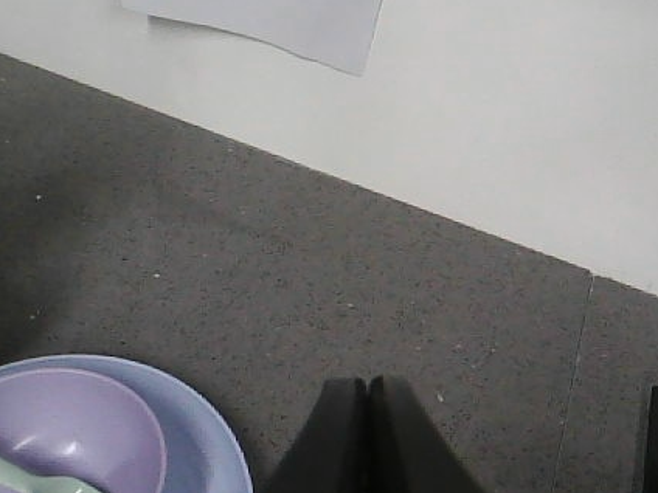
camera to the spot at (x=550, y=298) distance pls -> Approx. 63.4 centimetres
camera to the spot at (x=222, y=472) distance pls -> Approx. 46.8 centimetres
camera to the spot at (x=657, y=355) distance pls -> Approx. 60.3 centimetres
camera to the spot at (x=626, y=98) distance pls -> Approx. 55.1 centimetres
